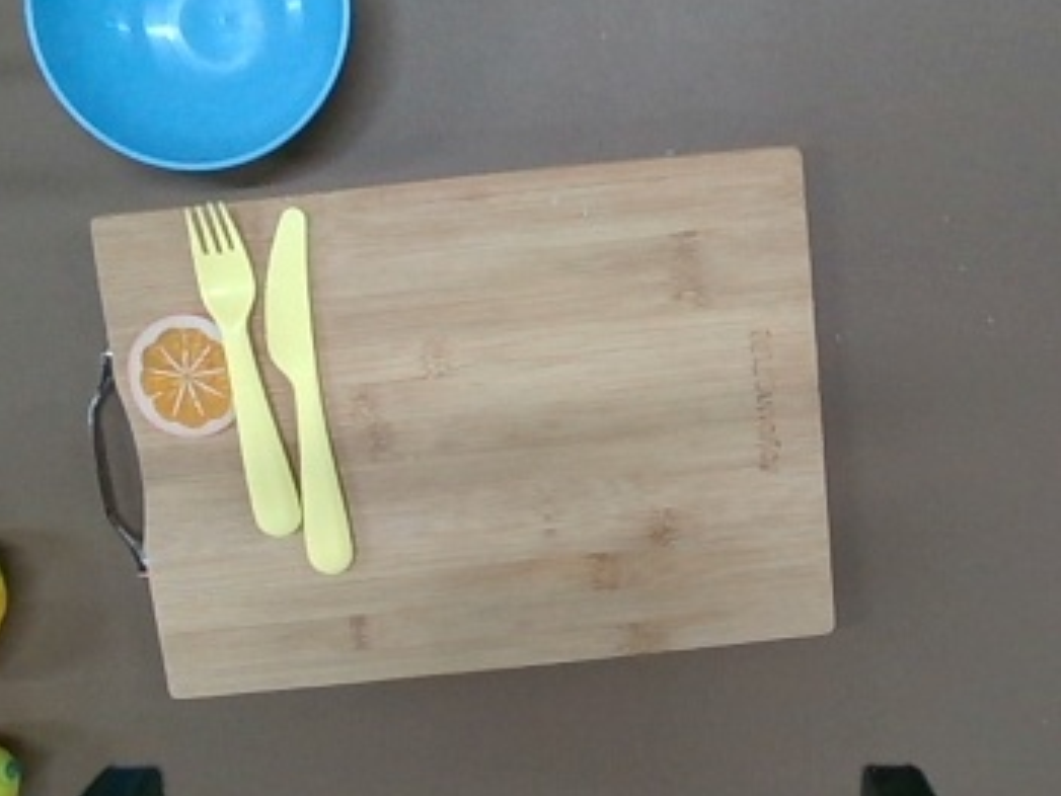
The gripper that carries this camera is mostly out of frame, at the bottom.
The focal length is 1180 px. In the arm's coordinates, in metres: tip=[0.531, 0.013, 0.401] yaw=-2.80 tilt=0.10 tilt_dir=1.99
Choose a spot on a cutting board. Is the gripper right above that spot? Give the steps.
Cutting board: at (570, 350)
Going straight down, the gripper lands at: (561, 324)
Error right in the image: about 0.004 m
Error up in the image: about -0.013 m
Image right, in the arm's axes = (cos(yaw), sin(yaw)) = (cos(-2.80), sin(-2.80)) = (-0.942, -0.335)
Image up, in the arm's axes = (-sin(yaw), cos(yaw)) = (0.335, -0.942)
Move = error right * image right + error up * image up = 0.004 * (-0.942, -0.335) + (-0.013) * (0.335, -0.942) = (-0.008, 0.011) m
New position = tip + move = (0.531, 0.013) + (-0.008, 0.011) = (0.523, 0.024) m
Distance to move = sqrt((-0.008)^2 + 0.011^2) = 0.014 m
Lined up (within 0.02 m)? 0.014 < 0.02, so yes
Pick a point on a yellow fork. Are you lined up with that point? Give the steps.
Yellow fork: at (226, 274)
Going straight down, the gripper lands at: (561, 324)
Error right in the image: about -0.153 m
Error up in the image: about 0.028 m
Image right, in the arm's axes = (cos(yaw), sin(yaw)) = (cos(-2.80), sin(-2.80)) = (-0.942, -0.335)
Image up, in the arm's axes = (-sin(yaw), cos(yaw)) = (0.335, -0.942)
Move = error right * image right + error up * image up = -0.153 * (-0.942, -0.335) + 0.028 * (0.335, -0.942) = (0.154, 0.025) m
New position = tip + move = (0.531, 0.013) + (0.154, 0.025) = (0.685, 0.038) m
Distance to move = sqrt(0.154^2 + 0.025^2) = 0.156 m
Lined up (within 0.02 m)? 0.156 >= 0.02, so no
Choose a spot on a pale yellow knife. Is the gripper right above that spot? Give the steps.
Pale yellow knife: at (287, 290)
Going straight down, the gripper lands at: (561, 324)
Error right in the image: about -0.126 m
Error up in the image: about 0.019 m
Image right, in the arm's axes = (cos(yaw), sin(yaw)) = (cos(-2.80), sin(-2.80)) = (-0.942, -0.335)
Image up, in the arm's axes = (-sin(yaw), cos(yaw)) = (0.335, -0.942)
Move = error right * image right + error up * image up = -0.126 * (-0.942, -0.335) + 0.019 * (0.335, -0.942) = (0.125, 0.024) m
New position = tip + move = (0.531, 0.013) + (0.125, 0.024) = (0.656, 0.037) m
Distance to move = sqrt(0.125^2 + 0.024^2) = 0.127 m
Lined up (within 0.02 m)? 0.127 >= 0.02, so no
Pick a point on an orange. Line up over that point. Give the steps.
Orange: at (177, 366)
Going straight down, the gripper lands at: (561, 324)
Error right in the image: about -0.178 m
Error up in the image: about -0.014 m
Image right, in the arm's axes = (cos(yaw), sin(yaw)) = (cos(-2.80), sin(-2.80)) = (-0.942, -0.335)
Image up, in the arm's axes = (-sin(yaw), cos(yaw)) = (0.335, -0.942)
Move = error right * image right + error up * image up = -0.178 * (-0.942, -0.335) + (-0.014) * (0.335, -0.942) = (0.163, 0.073) m
New position = tip + move = (0.531, 0.013) + (0.163, 0.073) = (0.694, 0.086) m
Distance to move = sqrt(0.163^2 + 0.073^2) = 0.179 m
Lined up before moving (within 0.02 m)? 0.179 >= 0.02, so no
